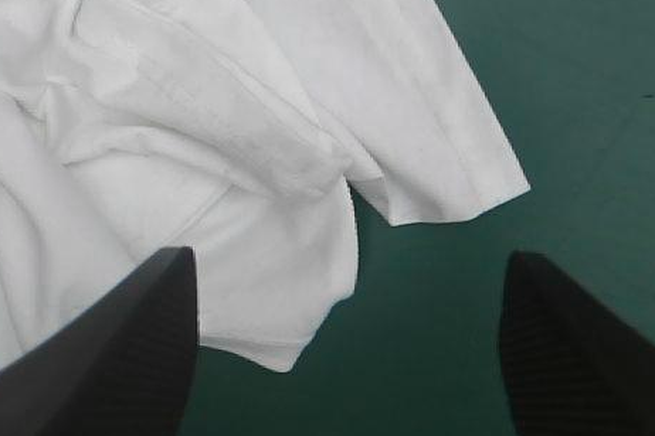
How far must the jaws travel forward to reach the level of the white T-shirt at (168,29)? 154 mm in the pointing direction.
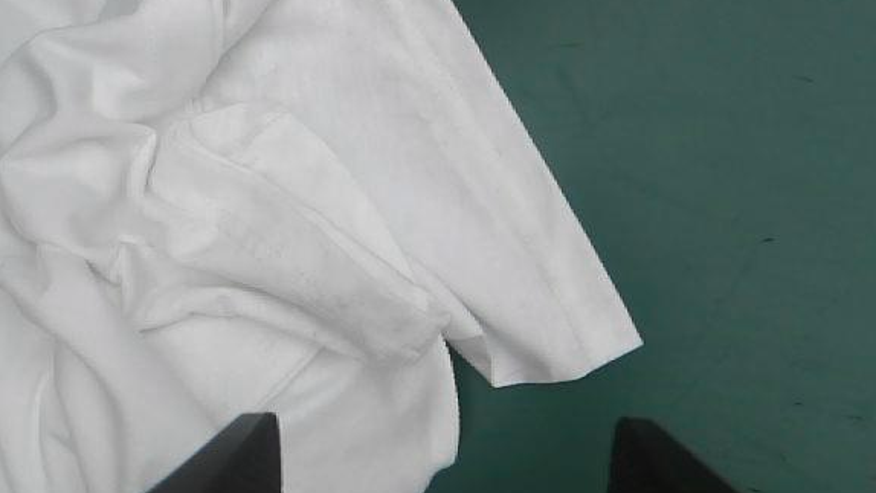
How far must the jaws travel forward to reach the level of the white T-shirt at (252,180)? 154 mm in the pointing direction.
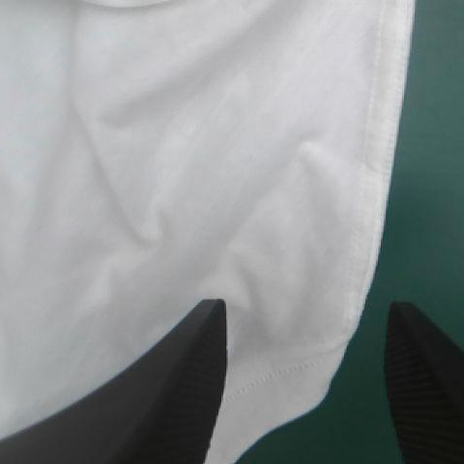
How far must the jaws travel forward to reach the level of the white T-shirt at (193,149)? 55 mm in the pointing direction.
